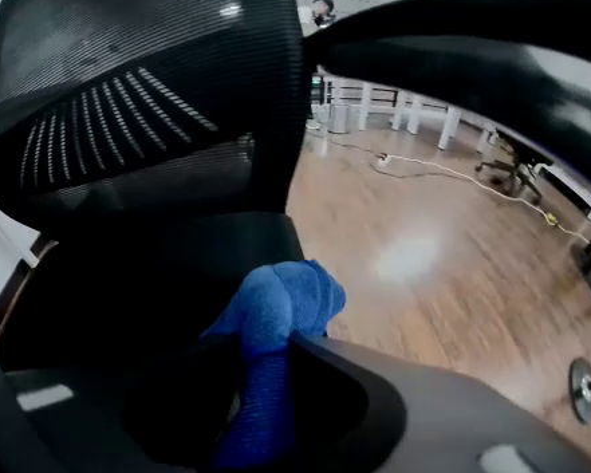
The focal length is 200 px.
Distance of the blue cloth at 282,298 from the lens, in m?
0.107 m
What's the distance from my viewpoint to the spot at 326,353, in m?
0.077 m
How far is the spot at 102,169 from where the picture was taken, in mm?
177 mm
